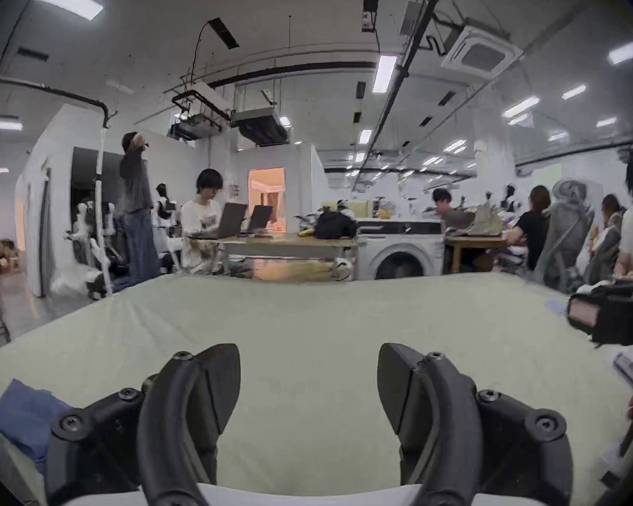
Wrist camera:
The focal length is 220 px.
From where the camera stands, is the spot at pixel [195, 216] or the spot at pixel [430, 316] closer?
spot at pixel [430, 316]
Give me the depth of the spot at pixel [490, 297]. (in cm)
63.5
please estimate depth for the spot at pixel [466, 323]
(in cm)
49.5
Distance between the spot at pixel [195, 216] and the spot at pixel [450, 354] please
(in cm)
180.7
Find out if the spot at pixel [450, 354] is farther than 15cm from the camera
(yes/no)
Yes
depth of the spot at pixel [273, 283]
(in cm)
93.9
What's the z-distance of the spot at pixel [201, 216] from the camera? (in cm)
158.7
